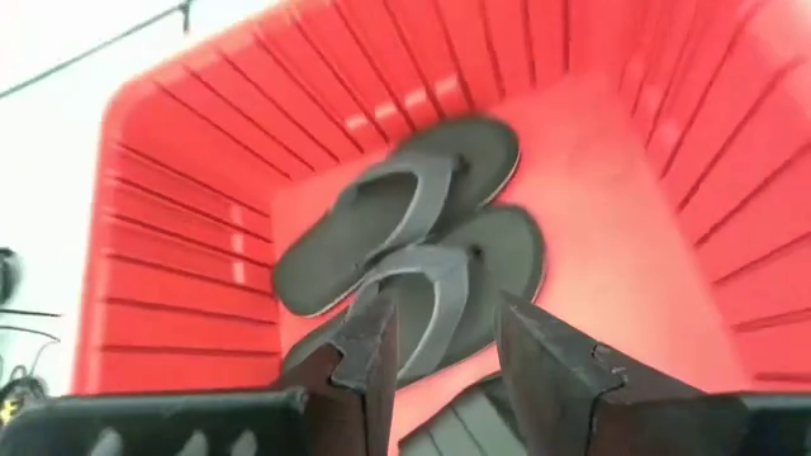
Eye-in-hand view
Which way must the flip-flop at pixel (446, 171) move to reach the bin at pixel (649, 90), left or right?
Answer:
right
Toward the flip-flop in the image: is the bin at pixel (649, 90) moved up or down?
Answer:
down
